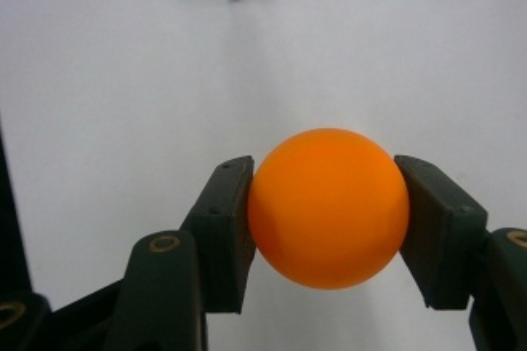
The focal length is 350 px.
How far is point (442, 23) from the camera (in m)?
0.184
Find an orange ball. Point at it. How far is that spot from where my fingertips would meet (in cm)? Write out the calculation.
Where the fingertips would meet: pixel (326, 212), depth ≈ 11.2 cm
Orange ball: pixel (329, 209), depth ≈ 8.6 cm
Ahead = object depth - fingertip depth = 8.6 - 11.2 = -2.6 cm
Right of the fingertips ≈ -0.1 cm
Down from the fingertips ≈ -0.2 cm
Total distance = sqrt(ahead^2 + right^2 + down^2) = sqrt((-2.6)^2 + (-0.1)^2 + (-0.2)^2) = 2.6 cm
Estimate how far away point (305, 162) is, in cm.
9.0
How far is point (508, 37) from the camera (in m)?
0.179
